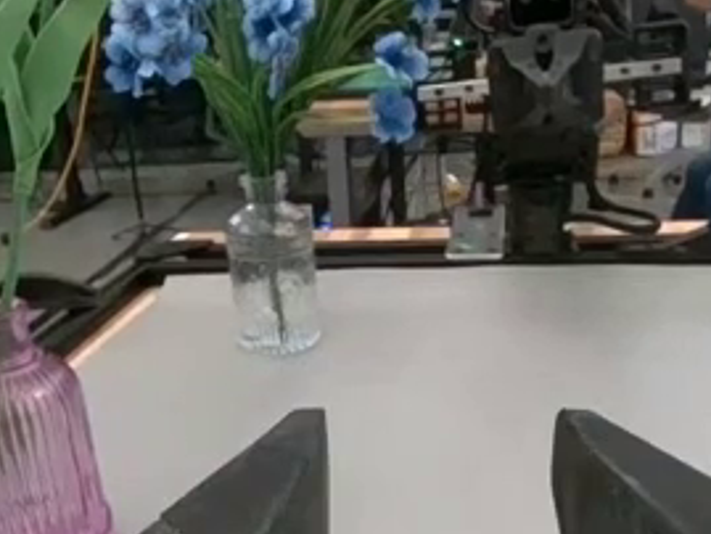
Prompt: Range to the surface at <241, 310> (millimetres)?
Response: 622 mm

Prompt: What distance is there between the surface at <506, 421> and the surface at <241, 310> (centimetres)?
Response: 21.9 cm

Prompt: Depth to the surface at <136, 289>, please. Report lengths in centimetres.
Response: 78.1 cm

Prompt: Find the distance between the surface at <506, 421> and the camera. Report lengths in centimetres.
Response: 49.9 cm

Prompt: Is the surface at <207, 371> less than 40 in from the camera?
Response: yes

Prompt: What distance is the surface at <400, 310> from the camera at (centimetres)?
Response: 67.8 cm

